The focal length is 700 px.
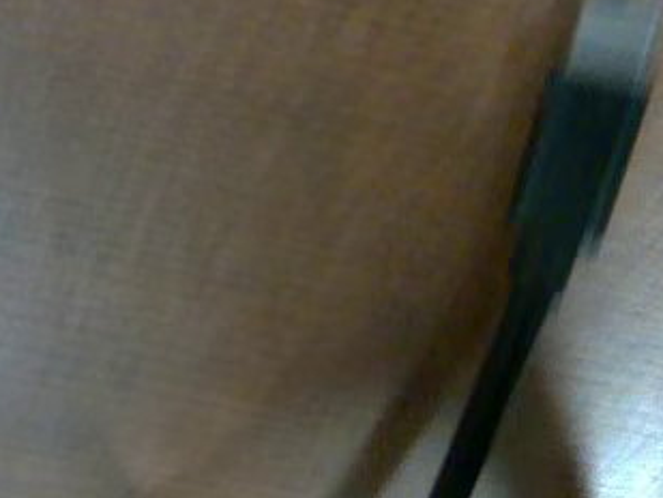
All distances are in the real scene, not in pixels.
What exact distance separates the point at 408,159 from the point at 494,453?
0.04 m

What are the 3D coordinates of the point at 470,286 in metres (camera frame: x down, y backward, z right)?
(0.005, -0.086, 0.017)

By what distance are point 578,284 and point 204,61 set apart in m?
0.05

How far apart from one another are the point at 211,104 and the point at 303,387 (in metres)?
0.04

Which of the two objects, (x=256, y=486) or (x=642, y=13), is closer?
(x=642, y=13)

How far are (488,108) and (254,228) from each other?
3.1 cm

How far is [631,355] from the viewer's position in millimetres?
86

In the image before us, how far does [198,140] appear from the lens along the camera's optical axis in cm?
8.4

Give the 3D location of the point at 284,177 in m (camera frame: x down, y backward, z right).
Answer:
(-0.008, -0.084, -0.005)

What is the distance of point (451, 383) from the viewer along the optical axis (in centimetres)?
8.9

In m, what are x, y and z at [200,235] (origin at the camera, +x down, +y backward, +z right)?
(-0.002, -0.087, -0.016)

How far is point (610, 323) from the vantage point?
85mm

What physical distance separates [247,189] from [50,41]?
0.090 ft

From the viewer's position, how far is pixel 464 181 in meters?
0.08

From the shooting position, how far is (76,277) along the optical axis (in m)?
0.09

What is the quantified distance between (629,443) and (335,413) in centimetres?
4.0

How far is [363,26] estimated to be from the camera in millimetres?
79

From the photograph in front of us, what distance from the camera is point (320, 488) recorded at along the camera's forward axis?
95 mm

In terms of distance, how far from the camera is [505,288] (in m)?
0.09
